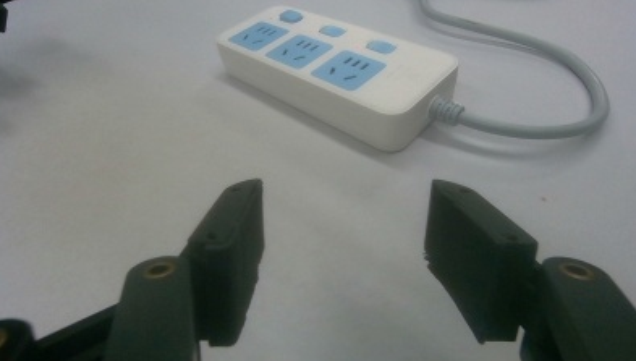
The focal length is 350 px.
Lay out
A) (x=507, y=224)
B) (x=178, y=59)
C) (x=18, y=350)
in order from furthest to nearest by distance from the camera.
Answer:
(x=178, y=59)
(x=507, y=224)
(x=18, y=350)

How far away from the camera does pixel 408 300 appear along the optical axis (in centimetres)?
14.5

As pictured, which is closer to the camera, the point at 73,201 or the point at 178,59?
the point at 73,201

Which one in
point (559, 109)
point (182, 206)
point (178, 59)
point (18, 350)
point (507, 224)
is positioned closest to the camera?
point (18, 350)

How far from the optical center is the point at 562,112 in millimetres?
211

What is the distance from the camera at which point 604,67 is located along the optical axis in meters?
0.234

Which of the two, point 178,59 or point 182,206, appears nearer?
point 182,206

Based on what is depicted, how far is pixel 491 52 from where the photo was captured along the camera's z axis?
260 millimetres

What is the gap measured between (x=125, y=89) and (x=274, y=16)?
0.433 feet

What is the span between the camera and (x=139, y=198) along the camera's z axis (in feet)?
0.650

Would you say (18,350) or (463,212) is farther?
(463,212)

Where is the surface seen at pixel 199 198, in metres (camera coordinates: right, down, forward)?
(-0.065, 0.010, 0.194)

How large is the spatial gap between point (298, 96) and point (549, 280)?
18.4 centimetres

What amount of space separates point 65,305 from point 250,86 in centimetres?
17.6

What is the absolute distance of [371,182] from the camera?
189mm

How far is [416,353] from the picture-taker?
13.2 cm

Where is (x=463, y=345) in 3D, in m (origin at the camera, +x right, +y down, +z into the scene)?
(0.055, 0.062, 0.132)

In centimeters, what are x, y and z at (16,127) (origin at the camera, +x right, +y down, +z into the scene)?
(-22.5, -4.0, 25.9)

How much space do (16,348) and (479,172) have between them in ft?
0.621

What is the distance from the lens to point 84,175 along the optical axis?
21.6 cm

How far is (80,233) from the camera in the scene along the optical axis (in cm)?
18.5

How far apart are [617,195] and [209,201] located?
8.01 inches

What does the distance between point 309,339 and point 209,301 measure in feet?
0.267
